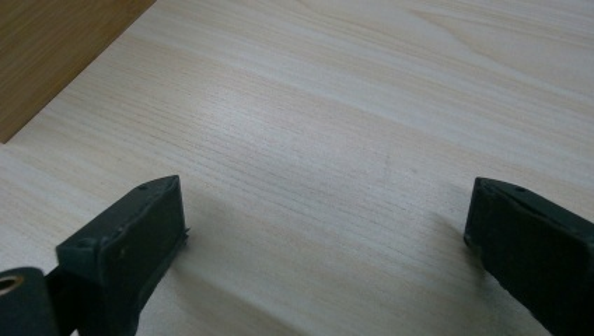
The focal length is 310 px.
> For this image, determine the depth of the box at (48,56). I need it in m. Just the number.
0.119
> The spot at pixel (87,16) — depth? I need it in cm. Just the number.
12.8
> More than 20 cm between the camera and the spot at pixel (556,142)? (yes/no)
No.
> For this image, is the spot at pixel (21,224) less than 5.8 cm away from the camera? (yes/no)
No.
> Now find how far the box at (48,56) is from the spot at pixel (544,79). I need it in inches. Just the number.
8.2
